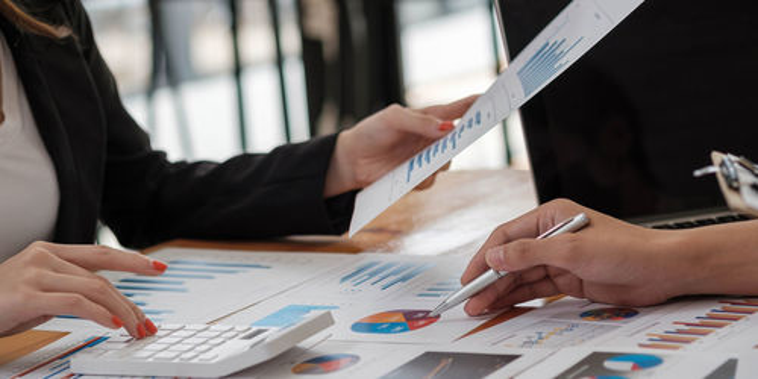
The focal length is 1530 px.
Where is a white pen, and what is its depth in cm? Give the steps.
Location: (498, 275)
Edges: (428, 316), (585, 216)
Size in pixels = sqrt((585 - 428)**2 + (316 - 216)**2) = 186 px
Actual size ~ 12.5 cm
Distance from the camera = focal length * actual size / size in pixels = 1530 * 12.5 / 186 = 102.8 cm
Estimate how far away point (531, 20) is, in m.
1.251
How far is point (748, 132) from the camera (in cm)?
125.4
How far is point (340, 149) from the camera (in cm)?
135.3
